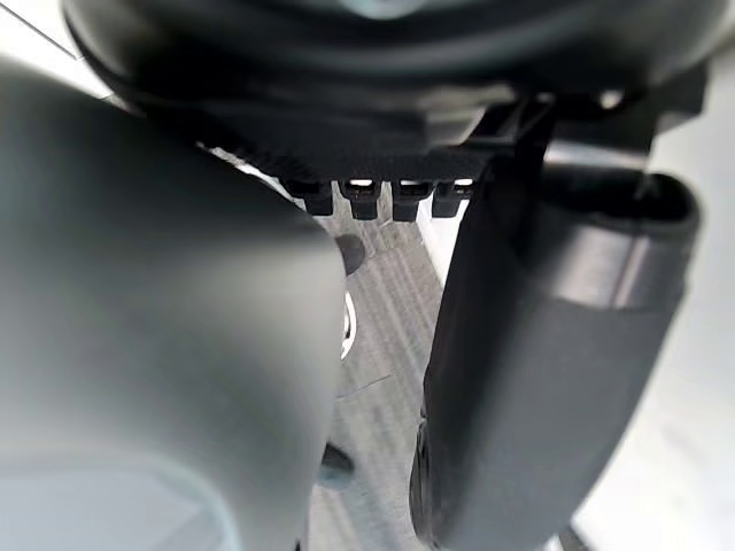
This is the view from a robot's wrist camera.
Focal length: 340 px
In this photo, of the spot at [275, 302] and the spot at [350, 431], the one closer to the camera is the spot at [275, 302].
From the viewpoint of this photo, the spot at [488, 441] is 0.056 metres away.
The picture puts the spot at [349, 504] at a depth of 0.634 metres.
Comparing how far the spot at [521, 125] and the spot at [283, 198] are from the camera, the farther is the spot at [283, 198].
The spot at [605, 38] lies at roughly 0.039 metres from the camera.
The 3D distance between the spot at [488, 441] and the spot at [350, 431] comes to 0.614 metres.
